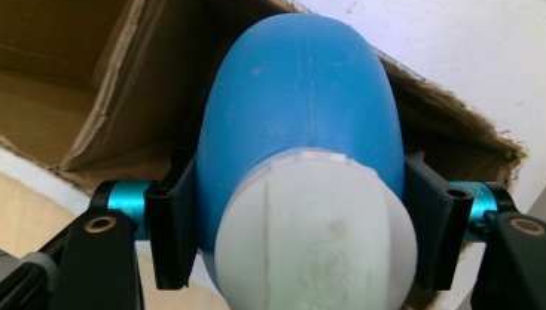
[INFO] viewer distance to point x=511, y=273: 0.06 m
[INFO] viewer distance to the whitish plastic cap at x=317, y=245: 0.06 m
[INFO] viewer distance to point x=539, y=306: 0.05 m
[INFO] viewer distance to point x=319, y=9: 0.27 m
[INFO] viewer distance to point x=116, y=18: 0.27 m
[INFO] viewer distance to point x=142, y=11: 0.12 m
